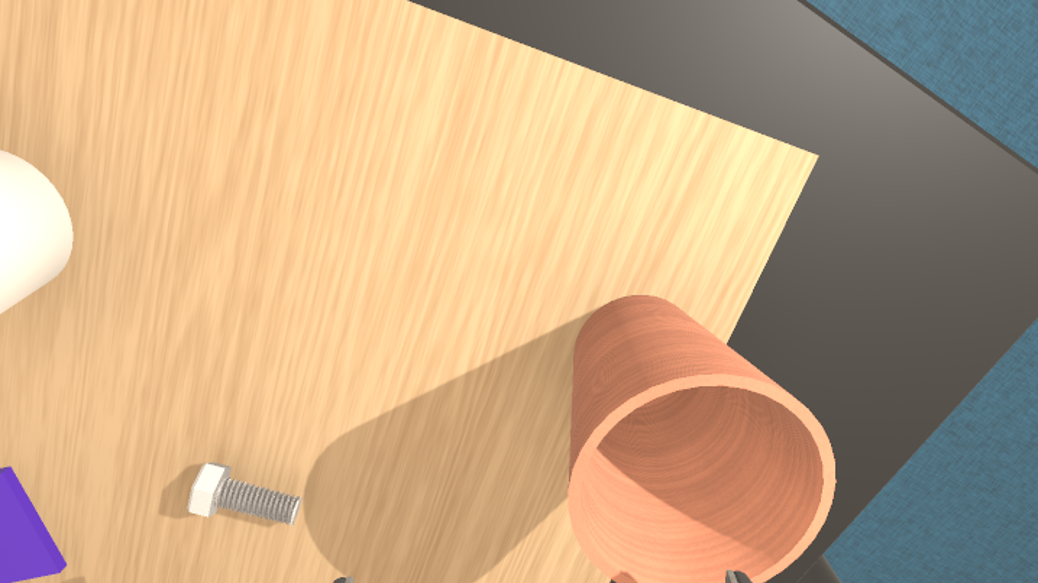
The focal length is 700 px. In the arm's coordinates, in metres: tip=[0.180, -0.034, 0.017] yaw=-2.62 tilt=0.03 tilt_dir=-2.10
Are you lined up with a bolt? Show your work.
Bolt: at (239, 496)
Going straight down, the gripper lands at: (525, 381)
Error right in the picture ≈ -0.110 m
Error up in the picture ≈ -0.038 m
Picture right, in the arm's axes = (cos(yaw), sin(yaw)) = (cos(-2.62), sin(-2.62)) = (-0.867, -0.498)
Picture up, in the arm's axes = (-sin(yaw), cos(yaw)) = (0.498, -0.867)
Move = error right · picture right + error up · picture up = -0.110 · (-0.867, -0.498) + (-0.038) · (0.498, -0.867) = (0.076, 0.088) m
New position = tip + move = (0.180, -0.034) + (0.076, 0.088) = (0.256, 0.054) m
Length of the move = √(0.076² + 0.088²) = 0.116 m
Lined up (within 0.02 m)? 0.116 ≥ 0.02, so no
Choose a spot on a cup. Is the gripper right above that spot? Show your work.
Cup: at (686, 456)
Going straight down, the gripper lands at: (525, 381)
Error right in the picture ≈ 0.053 m
Error up in the picture ≈ -0.012 m
Picture right, in the arm's axes = (cos(yaw), sin(yaw)) = (cos(-2.62), sin(-2.62)) = (-0.867, -0.498)
Picture up, in the arm's axes = (-sin(yaw), cos(yaw)) = (0.498, -0.867)
Move = error right · picture right + error up · picture up = 0.053 · (-0.867, -0.498) + (-0.012) · (0.498, -0.867) = (-0.052, -0.016) m
New position = tip + move = (0.180, -0.034) + (-0.052, -0.016) = (0.128, -0.050) m
Length of the move = √((-0.052)² + (-0.016)²) = 0.054 m
Lined up (within 0.02 m)? 0.054 ≥ 0.02, so no
